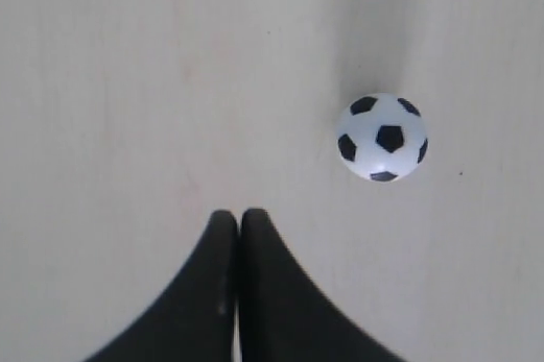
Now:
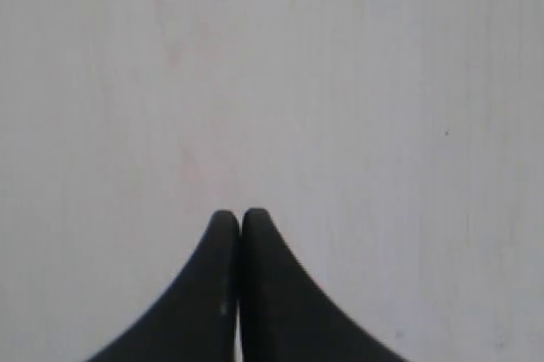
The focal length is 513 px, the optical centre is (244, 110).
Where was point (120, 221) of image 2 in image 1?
[110, 252]
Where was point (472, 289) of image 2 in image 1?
[476, 334]
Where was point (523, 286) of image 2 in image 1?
[526, 331]
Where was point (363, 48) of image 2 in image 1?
[387, 78]
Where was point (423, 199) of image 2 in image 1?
[435, 239]
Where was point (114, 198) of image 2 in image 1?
[105, 226]
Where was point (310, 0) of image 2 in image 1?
[337, 24]
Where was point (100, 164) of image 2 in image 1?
[93, 187]
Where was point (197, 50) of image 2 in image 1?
[213, 69]
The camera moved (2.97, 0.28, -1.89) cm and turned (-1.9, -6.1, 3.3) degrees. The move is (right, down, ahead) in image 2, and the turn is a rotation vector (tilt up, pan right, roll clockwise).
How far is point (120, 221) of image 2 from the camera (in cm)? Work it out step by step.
Same point in image 1: (110, 252)
Lens distortion: small
Corrected for the turn = (110, 252) rotated by (1.9, 6.1, -3.3) degrees = (175, 237)
Shift in x = 175 - 120 = 55 px
Pixels from centre = 175 - 244 = -69 px
Depth = (focal length * move right - pixels from centre * move ahead) / shift = (513 * 2.97 - (-69) * (-1.89)) / 55 = (1523.61 - 130.41) / 55 = 1393.2 / 55 = 25.3 cm
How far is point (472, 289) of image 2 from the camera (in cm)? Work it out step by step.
Same point in image 1: (476, 334)
Lens distortion: small
Corrected for the turn = (476, 334) rotated by (1.9, 6.1, -3.3) degrees = (554, 310)
Shift in x = 554 - 472 = 82 px
Pixels from centre = 554 - 244 = 310 px
Depth = (focal length * move right - pixels from centre * move ahead) / shift = (513 * 2.97 - 310 * (-1.89)) / 82 = (1523.61 - (-585.9)) / 82 = 2109.51 / 82 = 25.7 cm
